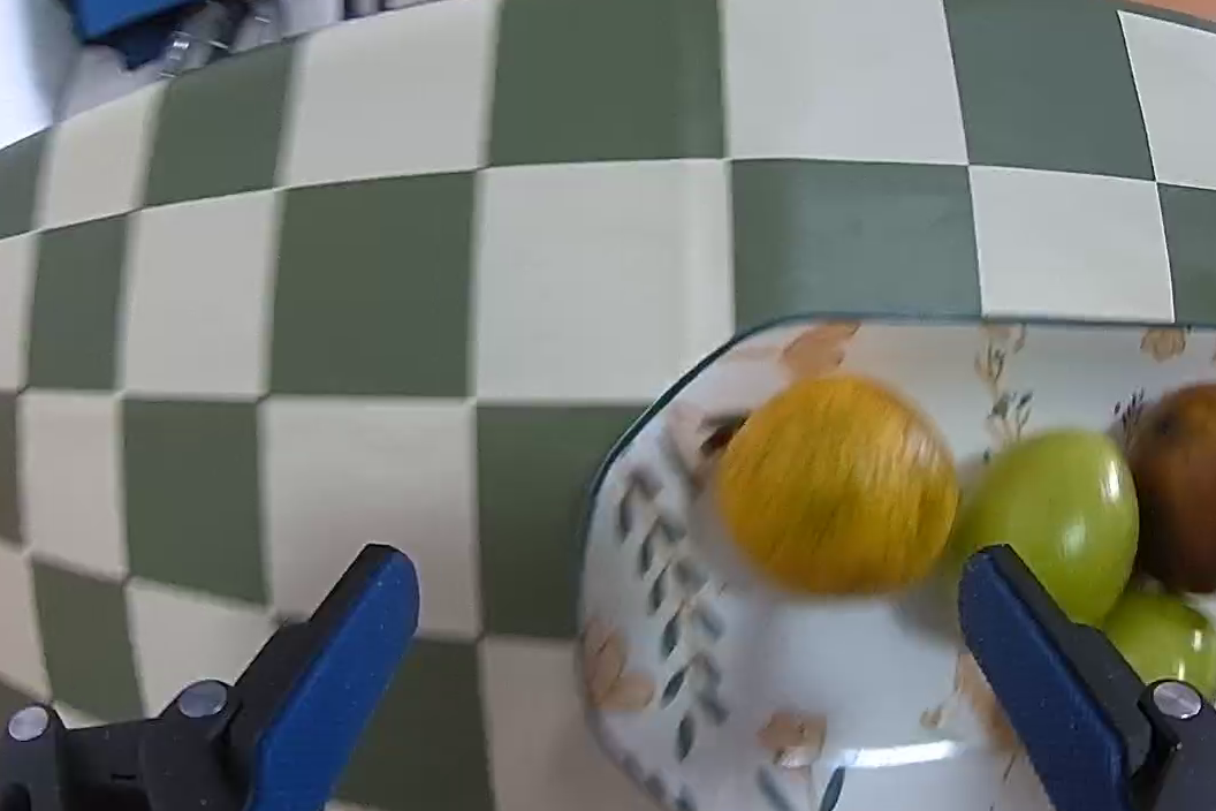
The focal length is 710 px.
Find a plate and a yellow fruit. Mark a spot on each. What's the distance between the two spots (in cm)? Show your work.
Plate: at (791, 724), depth: about 19.3 cm
Yellow fruit: at (836, 484), depth: about 14.6 cm
Difference across the image: about 8.6 cm
Depth difference = 19.3 - 14.6 = 4.7 cm
Total distance = sqrt(difference across the image^2 + depth difference^2) = sqrt(8.6^2 + 4.7^2) = 9.8 cm
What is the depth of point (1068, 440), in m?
0.164
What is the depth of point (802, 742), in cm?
19.2
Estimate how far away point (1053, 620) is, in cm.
8.5
